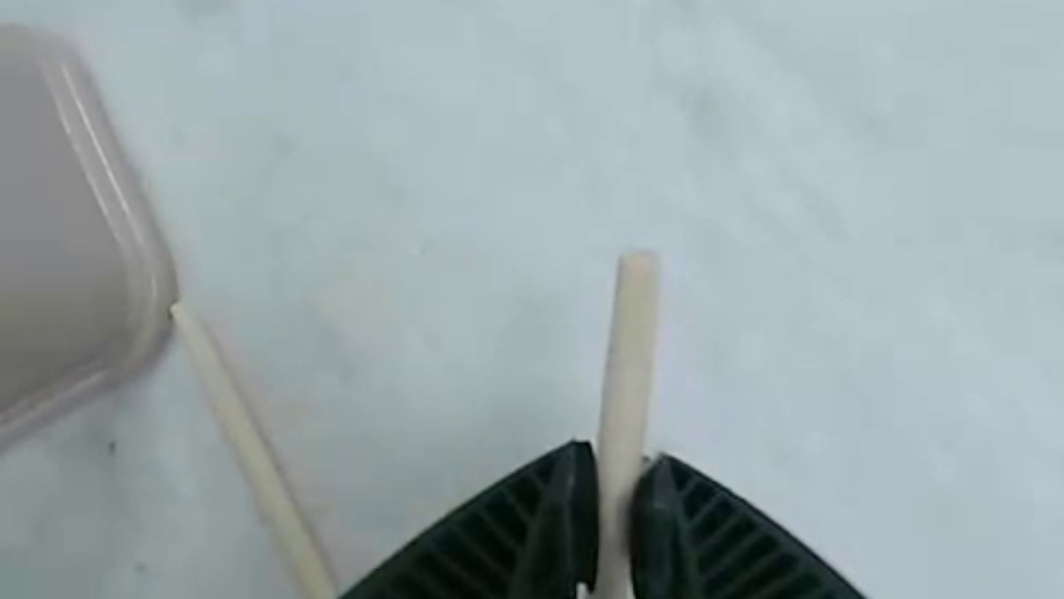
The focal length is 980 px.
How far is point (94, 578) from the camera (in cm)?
19.0
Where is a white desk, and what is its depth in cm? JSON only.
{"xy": [999, 142], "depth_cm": 15.1}
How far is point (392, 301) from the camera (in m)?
0.174
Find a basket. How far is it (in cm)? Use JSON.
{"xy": [31, 253], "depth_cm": 16.5}
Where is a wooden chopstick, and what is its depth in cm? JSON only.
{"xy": [632, 362], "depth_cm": 15.3}
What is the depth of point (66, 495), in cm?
19.1
